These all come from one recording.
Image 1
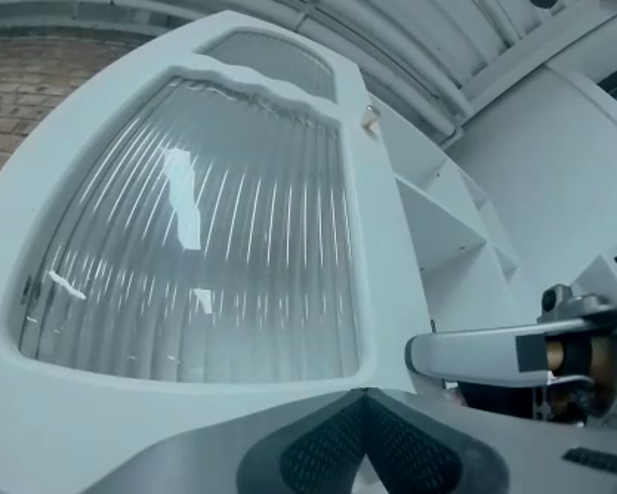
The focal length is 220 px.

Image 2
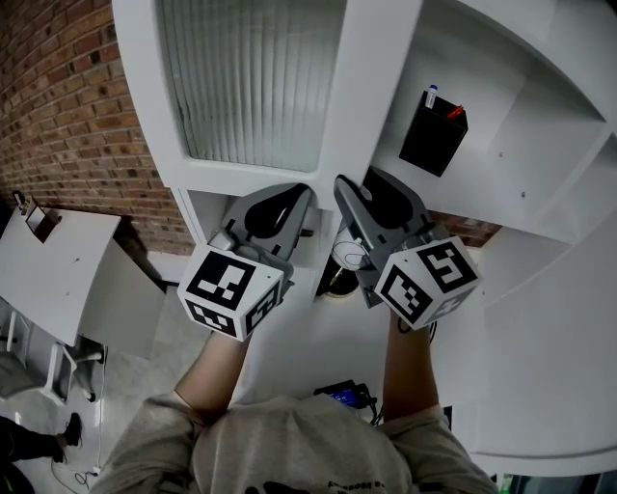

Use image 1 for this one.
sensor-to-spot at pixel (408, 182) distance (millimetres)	326
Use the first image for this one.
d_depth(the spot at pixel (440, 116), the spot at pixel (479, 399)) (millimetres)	914
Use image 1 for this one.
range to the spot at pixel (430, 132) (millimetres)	1126
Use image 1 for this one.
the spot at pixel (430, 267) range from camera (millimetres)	533
